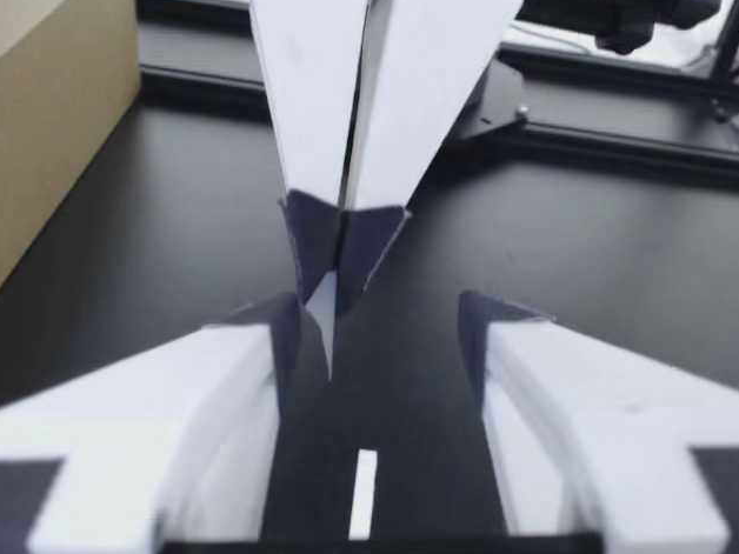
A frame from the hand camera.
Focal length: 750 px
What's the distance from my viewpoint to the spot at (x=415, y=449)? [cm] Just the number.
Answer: 38.3
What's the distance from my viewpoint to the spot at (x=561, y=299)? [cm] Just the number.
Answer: 48.3
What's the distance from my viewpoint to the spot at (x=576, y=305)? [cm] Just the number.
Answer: 48.0
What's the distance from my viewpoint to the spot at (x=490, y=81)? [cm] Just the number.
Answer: 64.9
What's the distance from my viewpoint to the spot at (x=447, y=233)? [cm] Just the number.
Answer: 52.4
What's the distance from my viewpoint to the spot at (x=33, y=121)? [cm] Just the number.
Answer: 44.8
